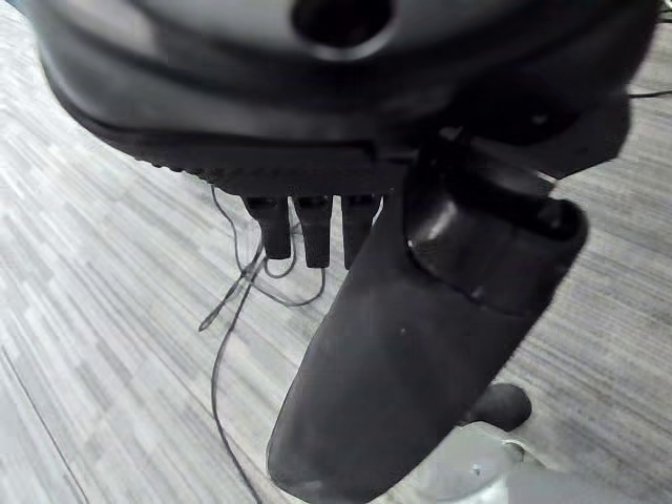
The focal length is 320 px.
Q1. Report the depth value at the point at (x=589, y=248).
a. 51 cm b. 257 cm c. 150 cm d. 87 cm
A1. a

Q2. What's the distance from my viewpoint to the point at (x=102, y=369)?
a. 78 cm b. 45 cm c. 26 cm
A2. a

Q3. From the camera, how far is the point at (x=205, y=93)?
a. 10 cm b. 21 cm c. 2 cm d. 5 cm
A3. d

Q4. i need the depth for the point at (x=237, y=310)
a. 44 cm b. 71 cm
A4. b

Q5. How far apart, point to point, are the point at (x=89, y=301) and the point at (x=589, y=248)?
a. 469 cm b. 116 cm c. 294 cm d. 185 cm
A5. b

Q6. Now find how far the point at (x=205, y=93) is from the point at (x=102, y=369).
a. 98 cm b. 57 cm
A6. a

Q7. Give the depth of the point at (x=234, y=328) relative to the camera.
a. 70 cm b. 108 cm
A7. a

Q8. Depth order question: does the point at (x=89, y=301) come after the point at (x=166, y=392) going away from the camera?
a. No b. Yes
A8. b

